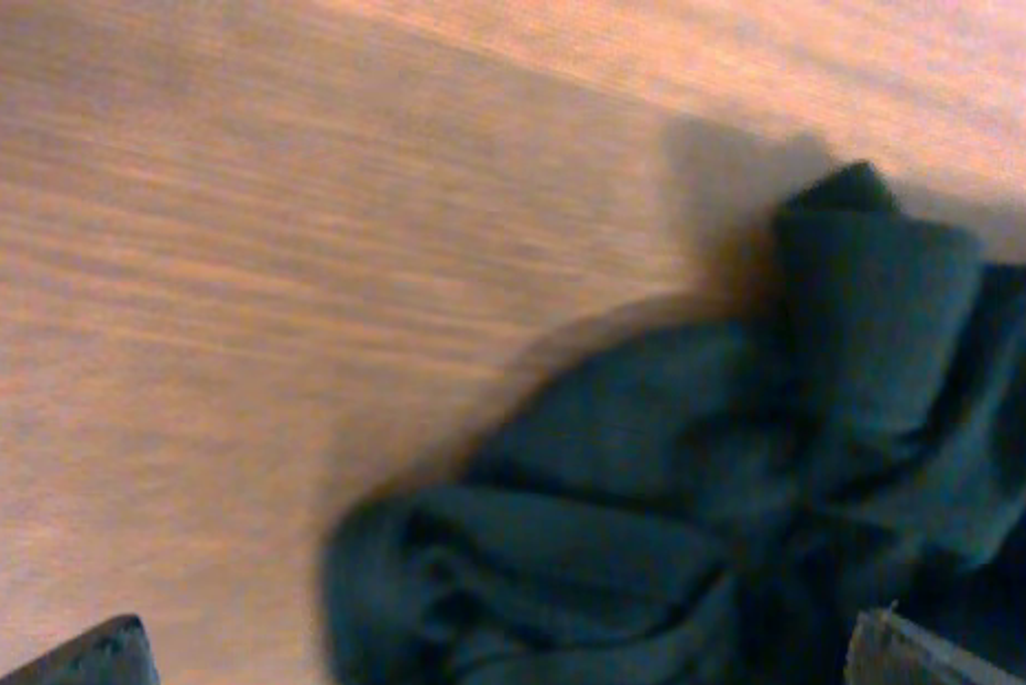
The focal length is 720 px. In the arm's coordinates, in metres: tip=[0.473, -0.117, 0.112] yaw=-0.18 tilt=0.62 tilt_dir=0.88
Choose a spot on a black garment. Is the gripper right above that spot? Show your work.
Black garment: pixel (908, 450)
Going straight down, the gripper lands at: (373, 548)
Offset right in the image: about 0.156 m
Offset up in the image: about 0.028 m
Image right, in the arm's axes = (cos(yaw), sin(yaw)) = (cos(-0.18), sin(-0.18)) = (0.984, -0.179)
Image up, in the arm's axes = (-sin(yaw), cos(yaw)) = (0.179, 0.984)
Move = offset right * image right + offset up * image up = 0.156 * (0.984, -0.179) + 0.028 * (0.179, 0.984) = (0.159, 0.000) m
New position = tip + move = (0.473, -0.117) + (0.159, 0.000) = (0.632, -0.117) m
Distance to move = sqrt(0.159^2 + 0.000^2) = 0.159 m
Lined up (within 0.02 m)? 0.159 >= 0.02, so no
